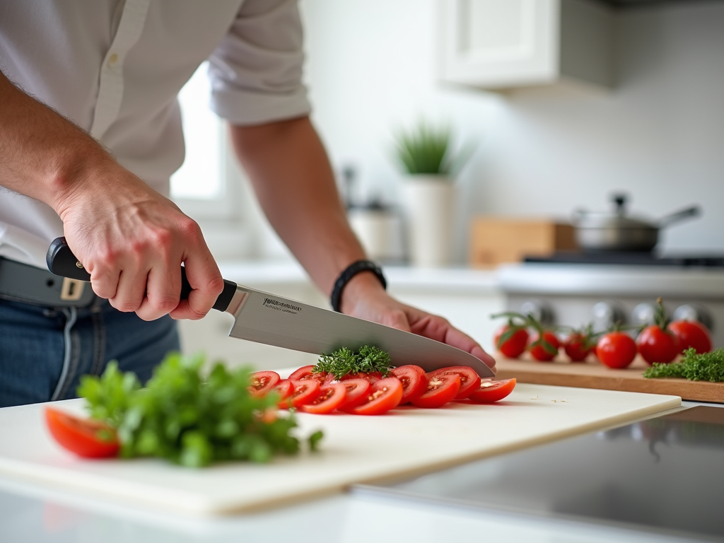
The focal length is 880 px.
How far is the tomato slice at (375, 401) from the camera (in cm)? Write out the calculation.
Endpoints: (356, 414), (397, 378)
Physical size ~ 5.6 cm
Size in the image = sqrt((397 - 356)**2 + (414 - 378)**2) = 55 px
Depth = focal length * physical size / size in the image = 880 * 5.6 / 55 = 89.6 cm
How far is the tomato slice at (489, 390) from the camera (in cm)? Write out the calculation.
Endpoints: (468, 398), (516, 379)
Physical size ~ 5.7 cm
Size in the image = sqrt((516 - 468)**2 + (398 - 379)**2) = 52 px
Depth = focal length * physical size / size in the image = 880 * 5.7 / 52 = 96.5 cm
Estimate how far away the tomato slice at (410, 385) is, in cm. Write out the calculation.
Endpoints: (402, 365), (411, 401)
Physical size ~ 4.0 cm
Size in the image = sqrt((411 - 402)**2 + (401 - 365)**2) = 37 px
Depth = focal length * physical size / size in the image = 880 * 4.0 / 37 = 95.1 cm
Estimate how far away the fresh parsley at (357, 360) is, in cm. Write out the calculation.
Endpoints: (312, 371), (392, 365)
Physical size ~ 9.2 cm
Size in the image = sqrt((392 - 312)**2 + (371 - 365)**2) = 80 px
Depth = focal length * physical size / size in the image = 880 * 9.2 / 80 = 101.2 cm
